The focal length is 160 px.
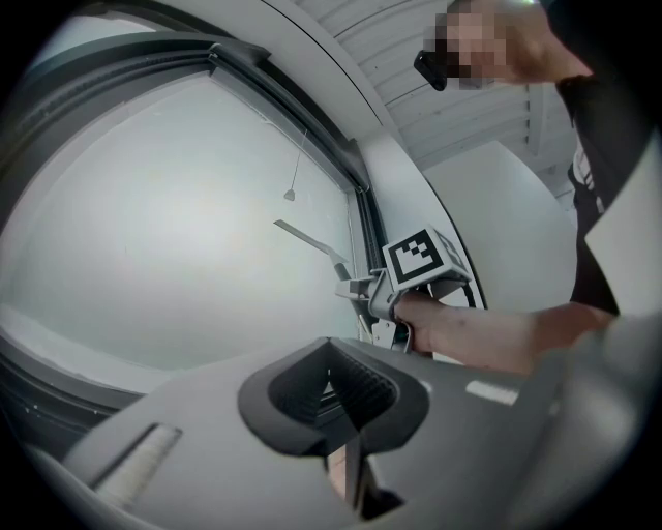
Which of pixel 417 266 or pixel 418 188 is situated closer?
pixel 417 266

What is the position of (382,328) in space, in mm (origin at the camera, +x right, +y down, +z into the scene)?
(64, 79, 180)

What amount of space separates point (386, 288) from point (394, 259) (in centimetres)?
3.4

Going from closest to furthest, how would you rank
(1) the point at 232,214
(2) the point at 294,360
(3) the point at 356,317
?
(2) the point at 294,360 < (1) the point at 232,214 < (3) the point at 356,317

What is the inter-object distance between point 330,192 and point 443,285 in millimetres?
546

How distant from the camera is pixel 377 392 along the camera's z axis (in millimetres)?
61

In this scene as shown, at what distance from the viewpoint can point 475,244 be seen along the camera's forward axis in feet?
1.28

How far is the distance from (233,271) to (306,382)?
20.4 centimetres

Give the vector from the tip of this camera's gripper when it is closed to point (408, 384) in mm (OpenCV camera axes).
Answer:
(24, -5, -59)

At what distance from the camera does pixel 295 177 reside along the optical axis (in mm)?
432

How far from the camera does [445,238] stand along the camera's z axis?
0.522 feet

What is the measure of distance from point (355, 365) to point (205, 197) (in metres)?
0.31

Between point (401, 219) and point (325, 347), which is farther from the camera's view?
point (401, 219)

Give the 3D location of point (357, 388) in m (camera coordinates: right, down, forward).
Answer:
(0.015, 0.070, 0.074)

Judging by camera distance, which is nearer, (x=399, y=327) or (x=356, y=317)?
(x=399, y=327)

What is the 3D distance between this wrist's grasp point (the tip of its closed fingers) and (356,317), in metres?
0.37

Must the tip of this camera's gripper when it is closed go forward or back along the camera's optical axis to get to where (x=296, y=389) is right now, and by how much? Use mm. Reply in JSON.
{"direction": "back", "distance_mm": 42}

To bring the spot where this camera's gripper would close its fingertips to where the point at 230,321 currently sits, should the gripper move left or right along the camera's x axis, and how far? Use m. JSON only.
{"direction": "left", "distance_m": 0.148}

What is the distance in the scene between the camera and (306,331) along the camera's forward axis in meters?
0.29

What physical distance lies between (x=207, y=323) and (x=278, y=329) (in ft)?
0.38

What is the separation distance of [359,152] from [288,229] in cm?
96.4

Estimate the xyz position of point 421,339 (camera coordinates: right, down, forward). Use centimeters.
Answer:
(10.3, 8.4, 15.3)

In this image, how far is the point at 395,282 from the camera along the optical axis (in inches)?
6.23

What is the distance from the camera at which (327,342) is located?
9.8cm

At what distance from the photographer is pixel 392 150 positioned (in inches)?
30.11

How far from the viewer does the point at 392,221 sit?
0.62 m

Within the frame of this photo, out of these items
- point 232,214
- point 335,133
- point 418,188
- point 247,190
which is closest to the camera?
point 232,214
